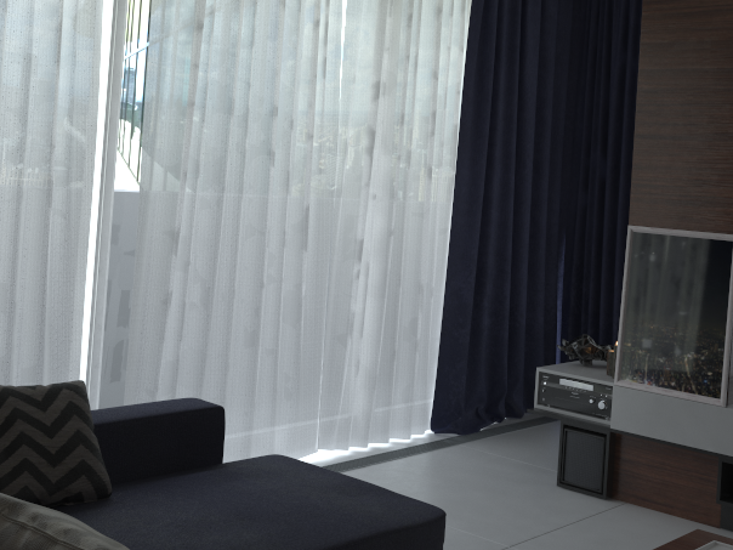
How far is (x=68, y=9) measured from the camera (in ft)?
12.9

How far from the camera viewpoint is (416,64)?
211 inches

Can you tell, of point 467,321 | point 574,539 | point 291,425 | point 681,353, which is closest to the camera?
point 574,539

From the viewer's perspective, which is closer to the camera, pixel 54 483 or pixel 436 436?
pixel 54 483

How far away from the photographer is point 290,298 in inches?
194

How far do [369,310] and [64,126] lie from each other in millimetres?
1928

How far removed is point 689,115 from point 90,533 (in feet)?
11.1

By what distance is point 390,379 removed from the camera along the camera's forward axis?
216 inches

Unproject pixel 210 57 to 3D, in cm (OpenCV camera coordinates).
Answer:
(-65, -90, 438)

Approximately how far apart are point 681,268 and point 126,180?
237cm

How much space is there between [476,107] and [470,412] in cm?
169

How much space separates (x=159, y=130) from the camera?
430 cm

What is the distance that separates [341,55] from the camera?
5.28 m

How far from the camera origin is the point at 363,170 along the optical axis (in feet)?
16.8

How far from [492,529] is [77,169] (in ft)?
6.98

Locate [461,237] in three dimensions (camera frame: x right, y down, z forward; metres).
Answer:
(0.51, -0.20, 5.81)

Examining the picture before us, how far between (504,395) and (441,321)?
2.29 ft

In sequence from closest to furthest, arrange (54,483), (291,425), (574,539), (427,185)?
(54,483) → (574,539) → (291,425) → (427,185)

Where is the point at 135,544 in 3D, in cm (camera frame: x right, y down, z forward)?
(-61, 70, 291)

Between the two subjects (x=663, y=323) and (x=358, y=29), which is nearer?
(x=663, y=323)

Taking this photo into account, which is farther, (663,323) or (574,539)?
(663,323)

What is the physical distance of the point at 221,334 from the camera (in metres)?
4.63

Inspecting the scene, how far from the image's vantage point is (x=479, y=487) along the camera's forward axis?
4890 mm
